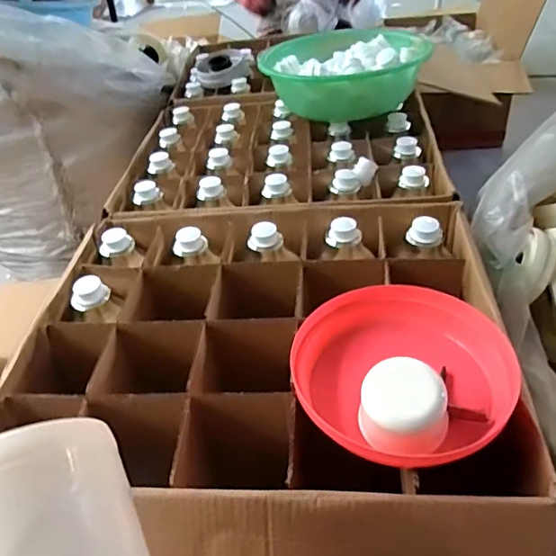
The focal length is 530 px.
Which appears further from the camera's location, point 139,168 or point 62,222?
point 62,222

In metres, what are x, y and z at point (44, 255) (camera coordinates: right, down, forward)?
(-0.621, -0.061, 1.422)

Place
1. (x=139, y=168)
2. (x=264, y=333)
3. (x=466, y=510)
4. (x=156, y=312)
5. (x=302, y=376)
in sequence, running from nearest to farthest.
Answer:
(x=466, y=510) → (x=302, y=376) → (x=264, y=333) → (x=156, y=312) → (x=139, y=168)

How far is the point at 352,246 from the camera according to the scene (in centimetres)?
82.1

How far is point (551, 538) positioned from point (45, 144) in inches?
50.12

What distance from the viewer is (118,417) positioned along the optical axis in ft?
2.016

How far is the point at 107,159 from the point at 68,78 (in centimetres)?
20.5

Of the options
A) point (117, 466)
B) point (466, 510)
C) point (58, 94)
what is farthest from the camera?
point (58, 94)

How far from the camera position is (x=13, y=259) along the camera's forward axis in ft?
4.791

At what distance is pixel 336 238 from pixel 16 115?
901mm

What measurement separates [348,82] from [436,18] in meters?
1.752

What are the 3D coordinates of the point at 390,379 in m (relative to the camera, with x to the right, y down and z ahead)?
(0.107, 0.096, 0.510)

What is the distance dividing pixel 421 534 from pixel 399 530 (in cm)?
2.0

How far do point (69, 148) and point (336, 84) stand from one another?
2.262 feet

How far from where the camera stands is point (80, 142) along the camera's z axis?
52.04 inches

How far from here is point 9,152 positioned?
128.8 cm

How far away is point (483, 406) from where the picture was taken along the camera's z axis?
0.558 meters

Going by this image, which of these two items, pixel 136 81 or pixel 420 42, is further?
pixel 136 81

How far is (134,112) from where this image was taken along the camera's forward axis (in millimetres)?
1372

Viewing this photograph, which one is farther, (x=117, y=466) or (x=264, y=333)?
(x=264, y=333)

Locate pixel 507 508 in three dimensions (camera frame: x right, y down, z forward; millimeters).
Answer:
(204, 205, 474)

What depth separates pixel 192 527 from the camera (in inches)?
20.07

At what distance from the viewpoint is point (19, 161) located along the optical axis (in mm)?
1300
